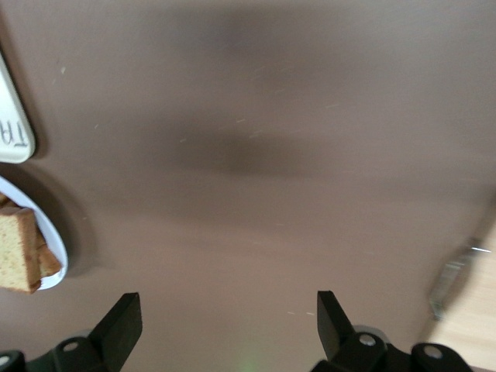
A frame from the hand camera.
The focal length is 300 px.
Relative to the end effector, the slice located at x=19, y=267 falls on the left.
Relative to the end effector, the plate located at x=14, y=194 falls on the left.
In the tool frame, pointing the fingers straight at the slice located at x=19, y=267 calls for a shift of 27.2 centimeters to the left and 6.3 centimeters down.
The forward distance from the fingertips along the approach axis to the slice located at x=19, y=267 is 20.1 centimeters.
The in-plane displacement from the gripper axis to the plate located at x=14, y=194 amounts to 26.8 centimeters to the left and 2.9 centimeters up.
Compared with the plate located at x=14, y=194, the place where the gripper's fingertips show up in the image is lower.
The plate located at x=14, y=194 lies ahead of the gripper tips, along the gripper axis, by 19.7 centimeters.
